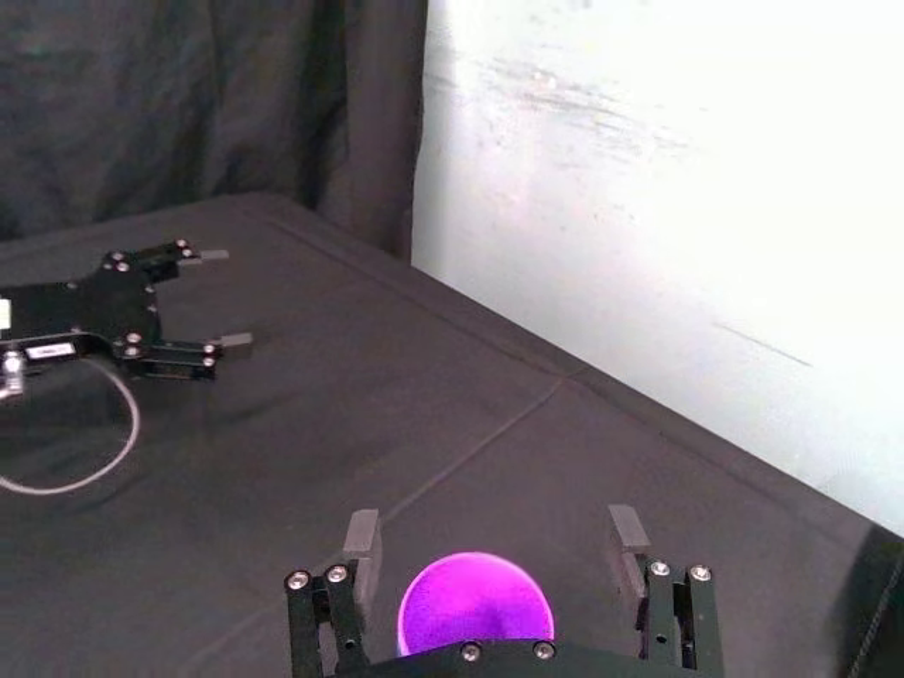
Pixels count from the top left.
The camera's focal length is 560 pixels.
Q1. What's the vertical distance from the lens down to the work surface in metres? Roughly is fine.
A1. 0.32

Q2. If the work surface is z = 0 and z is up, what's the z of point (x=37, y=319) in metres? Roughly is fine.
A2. 0.13

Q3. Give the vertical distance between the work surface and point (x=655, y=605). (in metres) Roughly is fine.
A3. 0.20

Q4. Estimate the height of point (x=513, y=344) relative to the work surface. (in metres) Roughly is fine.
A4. 0.00

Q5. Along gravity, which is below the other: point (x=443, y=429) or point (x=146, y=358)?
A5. point (x=443, y=429)

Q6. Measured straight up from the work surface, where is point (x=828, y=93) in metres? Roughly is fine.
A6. 0.23

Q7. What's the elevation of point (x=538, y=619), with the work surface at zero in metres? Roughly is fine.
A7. 0.08

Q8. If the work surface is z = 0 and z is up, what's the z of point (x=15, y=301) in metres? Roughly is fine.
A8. 0.13

